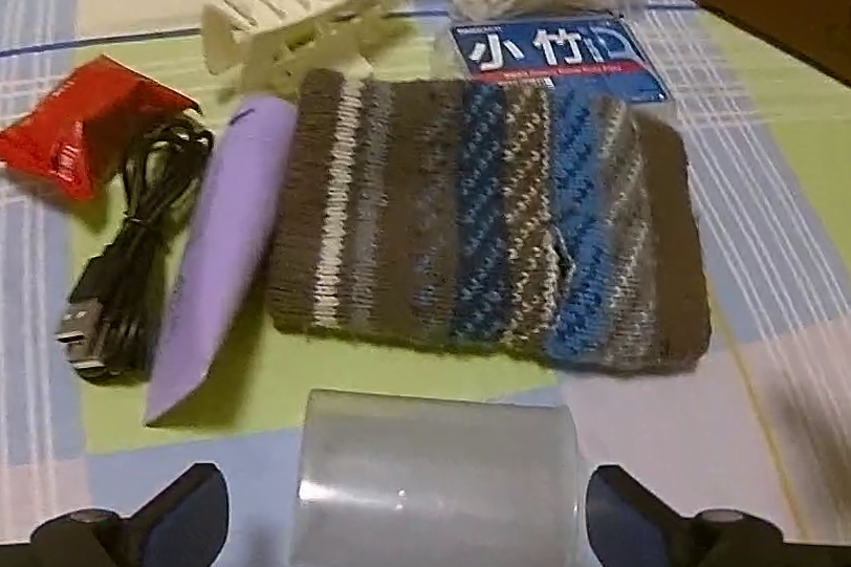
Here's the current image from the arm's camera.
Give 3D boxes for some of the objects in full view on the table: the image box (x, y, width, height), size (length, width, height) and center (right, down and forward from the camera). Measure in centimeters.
- black USB cable: [54, 114, 160, 267]; [9.4, 2.8, 2.3]; [-8.9, -1.2, 23.5] cm
- striped knitted fabric: [267, 71, 443, 302]; [13.8, 8.3, 4.3]; [2.4, -1.8, 24.8] cm

